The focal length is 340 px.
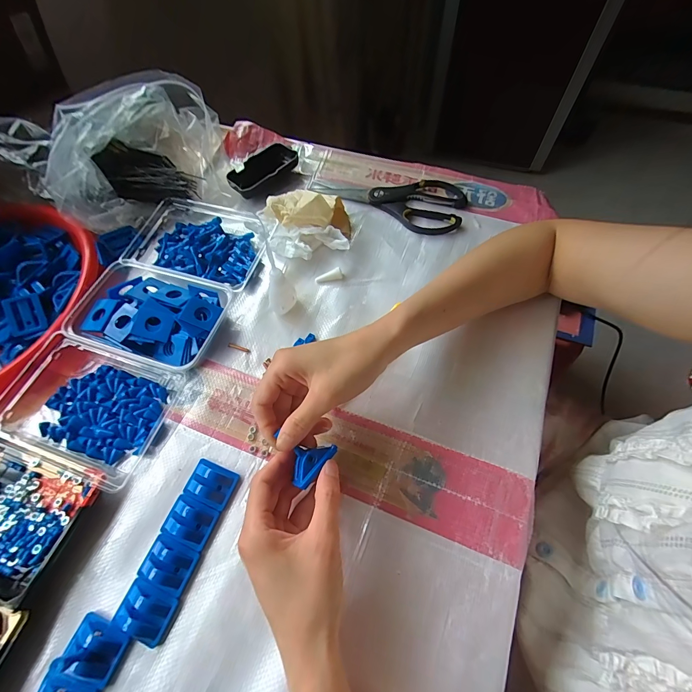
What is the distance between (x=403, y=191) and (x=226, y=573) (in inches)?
19.61

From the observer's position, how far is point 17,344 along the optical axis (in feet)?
1.275

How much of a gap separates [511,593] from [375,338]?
232 millimetres

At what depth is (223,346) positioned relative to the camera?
1.288 feet

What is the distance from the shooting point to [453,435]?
0.331m

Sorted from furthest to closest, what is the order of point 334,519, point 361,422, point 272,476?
point 361,422, point 272,476, point 334,519

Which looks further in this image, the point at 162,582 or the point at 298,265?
the point at 298,265

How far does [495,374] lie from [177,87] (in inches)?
23.12

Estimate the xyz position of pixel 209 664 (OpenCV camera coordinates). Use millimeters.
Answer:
(-106, 247, 261)

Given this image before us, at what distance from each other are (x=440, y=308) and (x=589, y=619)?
1.105ft

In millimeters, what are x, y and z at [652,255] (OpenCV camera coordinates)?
(256, -75, 280)

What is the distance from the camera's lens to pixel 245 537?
240mm

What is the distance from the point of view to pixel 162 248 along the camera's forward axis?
1.475ft

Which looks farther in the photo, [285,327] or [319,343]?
[285,327]

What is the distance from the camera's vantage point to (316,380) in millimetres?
262

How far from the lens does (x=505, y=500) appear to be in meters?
0.302

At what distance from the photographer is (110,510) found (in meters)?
0.316

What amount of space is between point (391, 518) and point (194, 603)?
179 millimetres

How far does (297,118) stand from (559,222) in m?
1.456

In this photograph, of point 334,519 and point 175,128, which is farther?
point 175,128

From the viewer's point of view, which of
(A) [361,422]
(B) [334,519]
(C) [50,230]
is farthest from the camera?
(C) [50,230]

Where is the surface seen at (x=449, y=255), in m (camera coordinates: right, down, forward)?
(0.135, -0.117, 0.437)

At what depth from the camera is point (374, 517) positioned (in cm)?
30.2
